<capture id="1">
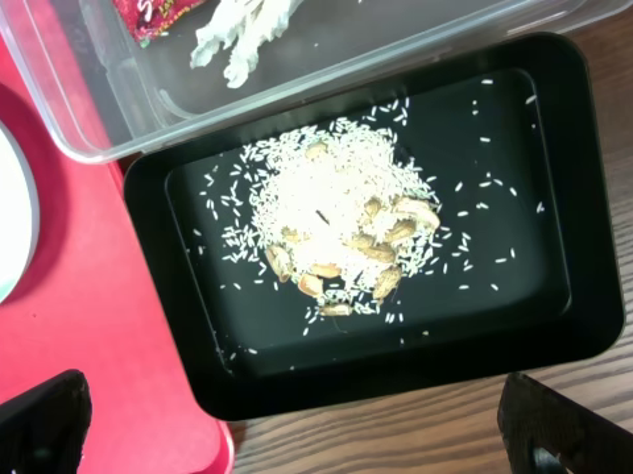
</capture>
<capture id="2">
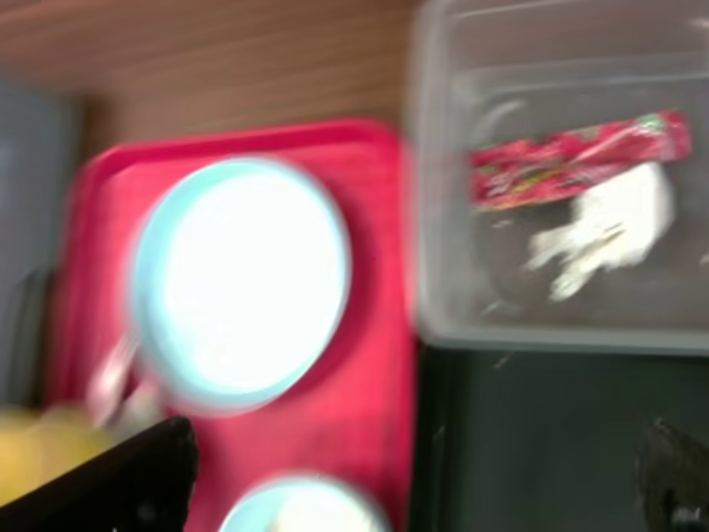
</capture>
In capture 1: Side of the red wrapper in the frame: left.
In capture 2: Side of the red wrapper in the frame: right.
